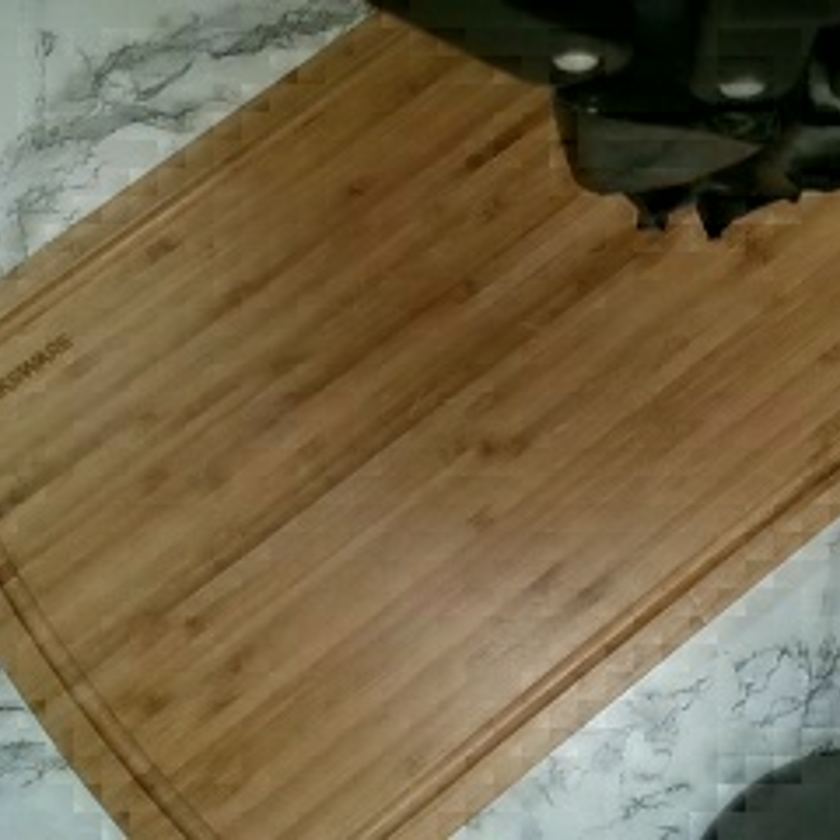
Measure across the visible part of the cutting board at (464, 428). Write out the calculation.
Real span ≈ 29.3 cm
Endpoints: (236, 116), (643, 672)
Apparent span = sqrt((643 - 236)^2 + (672 - 116)^2) = 689 px
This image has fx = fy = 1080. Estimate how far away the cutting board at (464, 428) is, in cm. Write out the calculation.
Depth = focal length * real span / apparent span = 1080 * 29.3 / 689 = 45.9 cm
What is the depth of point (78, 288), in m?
0.460
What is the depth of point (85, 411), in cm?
44.9
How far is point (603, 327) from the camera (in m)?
0.451
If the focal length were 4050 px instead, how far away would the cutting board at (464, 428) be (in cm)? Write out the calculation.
Depth = focal length * real span / apparent span = 4050 * 29.3 / 689 = 172.2 cm
